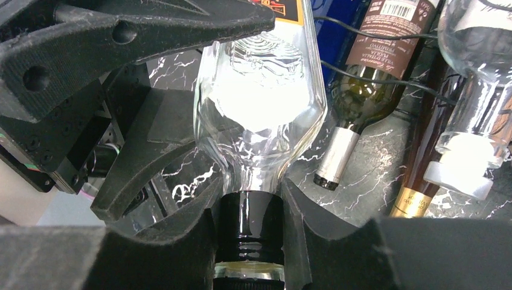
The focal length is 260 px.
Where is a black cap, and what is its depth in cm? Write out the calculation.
Location: (320, 181)
Endpoints: (314, 178), (335, 187)
Size in the image = √((335 − 314)² + (187 − 178)²) = 23 px
True size ≈ 2.5 cm
Depth = focal length × true size ÷ size in the image = 260 × 2.5 ÷ 23 = 28.3 cm
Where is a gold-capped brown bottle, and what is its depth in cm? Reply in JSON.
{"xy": [416, 193], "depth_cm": 25.7}
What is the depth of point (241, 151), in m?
0.122
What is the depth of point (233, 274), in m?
0.108
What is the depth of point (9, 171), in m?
0.110
